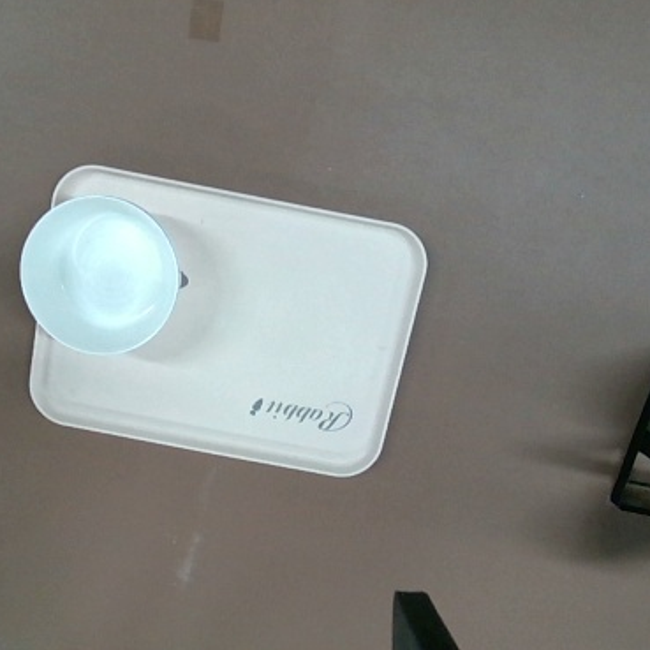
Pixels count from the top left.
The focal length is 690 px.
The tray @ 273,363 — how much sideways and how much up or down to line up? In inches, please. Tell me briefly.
Move 1.6 inches right and 0.5 inches up.
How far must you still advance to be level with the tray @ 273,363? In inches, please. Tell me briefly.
16.4 inches along the approach axis.
